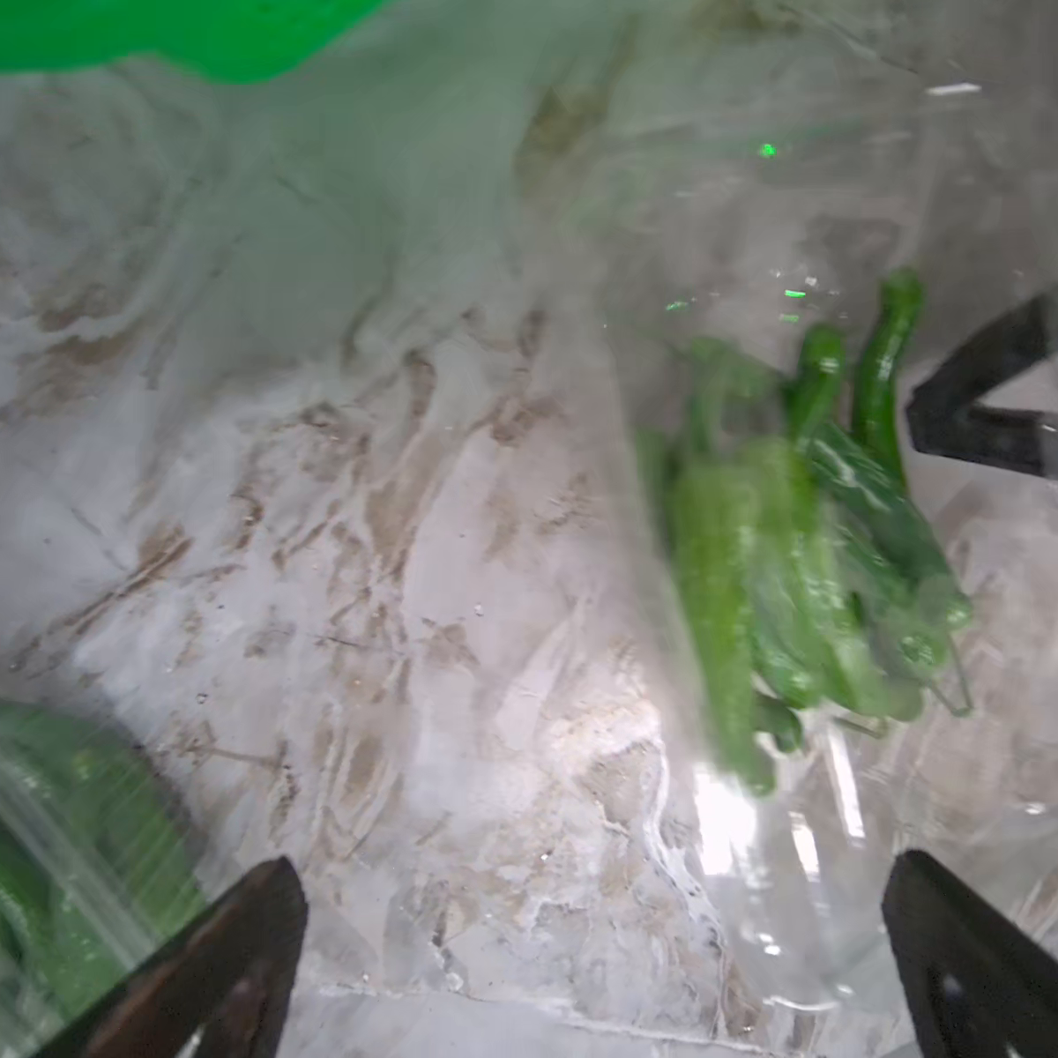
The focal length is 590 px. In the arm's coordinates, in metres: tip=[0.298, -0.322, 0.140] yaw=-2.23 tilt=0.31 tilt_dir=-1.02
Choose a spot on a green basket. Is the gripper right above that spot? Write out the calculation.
Green basket: at (228, 38)
Going straight down, the gripper lands at: (560, 626)
Error right in the picture ≈ -0.092 m
Error up in the picture ≈ 0.171 m
Picture right, in the arm's axes = (cos(yaw), sin(yaw)) = (cos(-2.23), sin(-2.23)) = (-0.612, -0.790)
Picture up, in the arm's axes = (-sin(yaw), cos(yaw)) = (0.790, -0.612)
Move = error right × picture right + error up × picture up = -0.092 × (-0.612, -0.790) + 0.171 × (0.790, -0.612) = (0.191, -0.032) m
Target = tip + move = (0.298, -0.322) + (0.191, -0.032) = (0.489, -0.354) m
Length of the move = √(0.191² + (-0.032)²) = 0.194 m
Lined up (within 0.02 m)? 0.194 ≥ 0.02, so no
